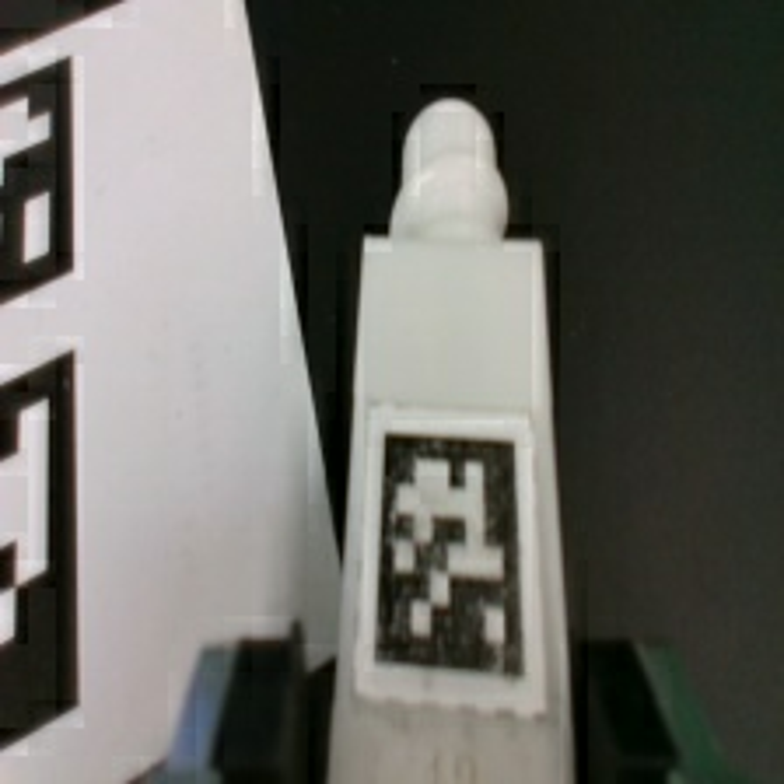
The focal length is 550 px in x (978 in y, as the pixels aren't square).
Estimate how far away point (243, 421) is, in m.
0.116
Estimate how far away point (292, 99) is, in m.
0.147
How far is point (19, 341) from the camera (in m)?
0.124
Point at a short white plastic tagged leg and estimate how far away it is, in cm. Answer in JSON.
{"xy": [449, 421], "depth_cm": 8.1}
